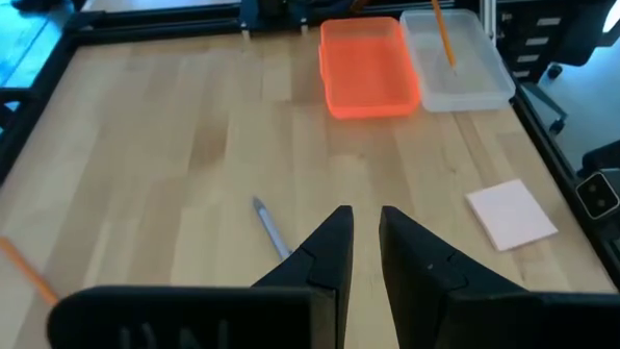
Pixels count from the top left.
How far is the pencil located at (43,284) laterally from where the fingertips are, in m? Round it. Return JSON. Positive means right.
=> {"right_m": -0.32}
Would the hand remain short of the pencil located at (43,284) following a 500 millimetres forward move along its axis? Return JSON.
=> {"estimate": false}
